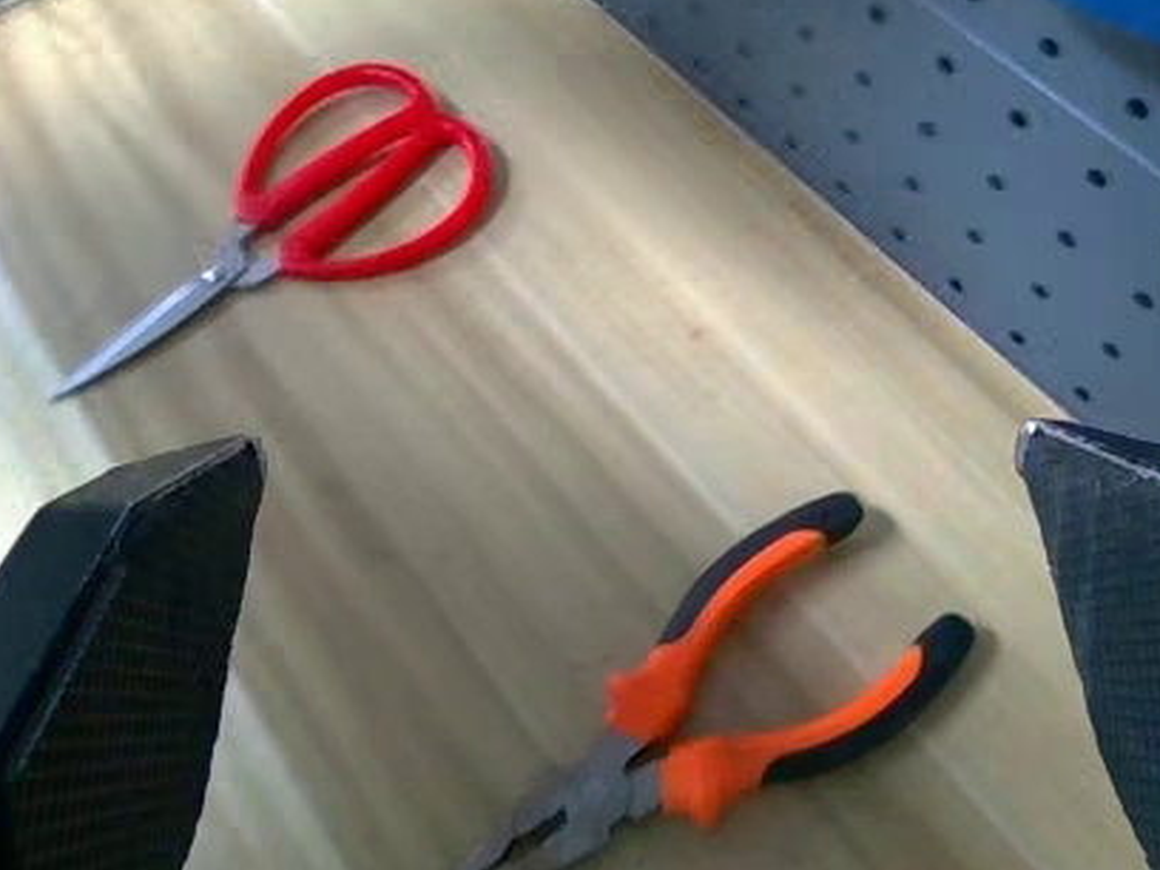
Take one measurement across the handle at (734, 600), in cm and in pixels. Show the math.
Actual span ~ 8.5 cm
Endpoints: (619, 728), (828, 496)
Span in the image = sqrt((828 - 619)**2 + (728 - 496)**2) = 312 px
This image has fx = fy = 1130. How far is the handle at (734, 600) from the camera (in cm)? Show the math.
Distance = focal length * actual span / span in the image = 1130 * 8.5 / 312 = 30.8 cm
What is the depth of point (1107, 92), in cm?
24.9
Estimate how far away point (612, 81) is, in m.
0.40
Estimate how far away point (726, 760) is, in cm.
27.9
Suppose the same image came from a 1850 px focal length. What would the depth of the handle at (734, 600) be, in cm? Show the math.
Distance = focal length * actual span / span in the image = 1850 * 8.5 / 312 = 50.4 cm
